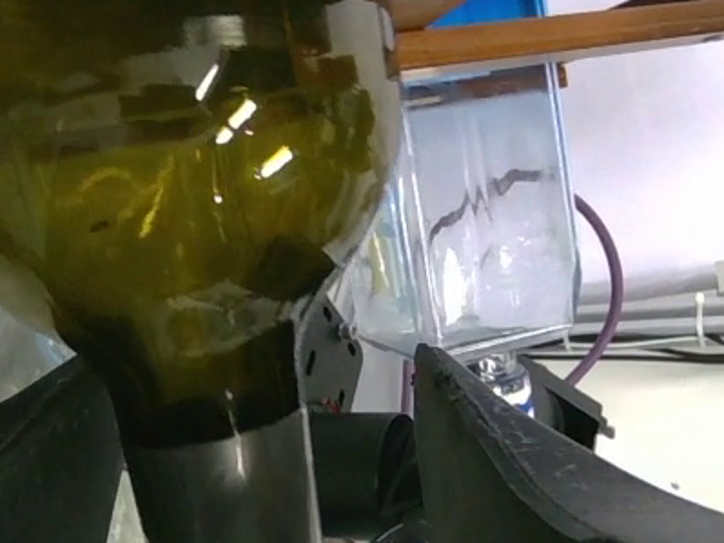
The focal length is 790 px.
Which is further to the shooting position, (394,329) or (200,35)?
(394,329)

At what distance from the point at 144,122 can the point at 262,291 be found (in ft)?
0.089

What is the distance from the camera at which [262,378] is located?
0.360ft

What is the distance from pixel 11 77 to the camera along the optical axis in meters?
0.089

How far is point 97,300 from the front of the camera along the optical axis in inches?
3.92

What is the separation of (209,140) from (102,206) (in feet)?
0.050

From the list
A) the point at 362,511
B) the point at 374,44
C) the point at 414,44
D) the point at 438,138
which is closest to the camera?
the point at 374,44

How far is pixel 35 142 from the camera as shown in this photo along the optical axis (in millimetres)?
91

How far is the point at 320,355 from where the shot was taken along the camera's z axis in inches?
17.37

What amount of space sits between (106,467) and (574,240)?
0.165 m

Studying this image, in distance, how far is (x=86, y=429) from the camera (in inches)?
4.44

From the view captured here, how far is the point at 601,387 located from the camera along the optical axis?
3.270 feet

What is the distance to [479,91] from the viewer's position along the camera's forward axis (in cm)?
23.9

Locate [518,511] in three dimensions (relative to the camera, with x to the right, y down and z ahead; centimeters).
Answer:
(1.5, 2.3, 7.8)

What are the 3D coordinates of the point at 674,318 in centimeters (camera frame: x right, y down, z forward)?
(25.7, 3.9, 66.7)

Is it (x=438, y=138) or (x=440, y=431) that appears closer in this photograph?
(x=440, y=431)

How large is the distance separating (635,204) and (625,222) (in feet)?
0.074

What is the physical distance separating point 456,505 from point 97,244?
0.058 m

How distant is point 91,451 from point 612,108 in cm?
50.4

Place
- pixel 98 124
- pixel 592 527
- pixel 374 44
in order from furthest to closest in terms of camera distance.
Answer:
pixel 374 44 → pixel 98 124 → pixel 592 527

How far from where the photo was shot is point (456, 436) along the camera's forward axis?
4.20 inches

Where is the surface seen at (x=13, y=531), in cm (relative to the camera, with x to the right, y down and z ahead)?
(-3.9, 2.9, 8.5)
